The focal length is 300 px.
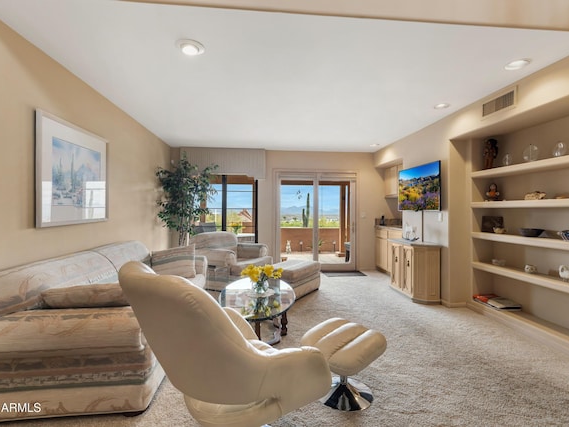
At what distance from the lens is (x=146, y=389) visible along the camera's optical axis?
5.93 ft

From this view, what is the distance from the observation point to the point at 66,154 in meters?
2.62

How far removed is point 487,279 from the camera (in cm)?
379

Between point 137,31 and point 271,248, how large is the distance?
4607 mm

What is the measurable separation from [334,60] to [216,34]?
3.07ft

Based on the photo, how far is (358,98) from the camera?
10.6 feet

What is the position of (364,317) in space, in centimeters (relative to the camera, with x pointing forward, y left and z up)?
(342, -93, -120)

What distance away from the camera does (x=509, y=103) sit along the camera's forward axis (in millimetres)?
2848

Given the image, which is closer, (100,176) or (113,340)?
(113,340)

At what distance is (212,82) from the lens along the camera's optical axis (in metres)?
2.86

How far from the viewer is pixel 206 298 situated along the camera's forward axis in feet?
3.63

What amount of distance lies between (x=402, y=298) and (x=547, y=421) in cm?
245

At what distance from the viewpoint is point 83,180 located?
289 cm

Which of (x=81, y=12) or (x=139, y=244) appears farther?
(x=139, y=244)

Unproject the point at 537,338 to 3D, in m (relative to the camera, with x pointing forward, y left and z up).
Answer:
(2.82, -2.44, -1.20)

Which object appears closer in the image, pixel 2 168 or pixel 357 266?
pixel 2 168

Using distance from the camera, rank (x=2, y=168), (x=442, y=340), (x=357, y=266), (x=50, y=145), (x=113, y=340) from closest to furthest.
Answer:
(x=113, y=340)
(x=2, y=168)
(x=50, y=145)
(x=442, y=340)
(x=357, y=266)

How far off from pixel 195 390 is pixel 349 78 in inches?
104

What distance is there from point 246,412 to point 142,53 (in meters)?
2.52

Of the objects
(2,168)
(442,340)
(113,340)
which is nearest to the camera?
(113,340)

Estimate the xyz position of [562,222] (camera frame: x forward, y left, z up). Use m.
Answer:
(2.88, -2.75, -0.09)

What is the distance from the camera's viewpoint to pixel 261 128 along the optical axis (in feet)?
14.8

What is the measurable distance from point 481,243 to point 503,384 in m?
2.08
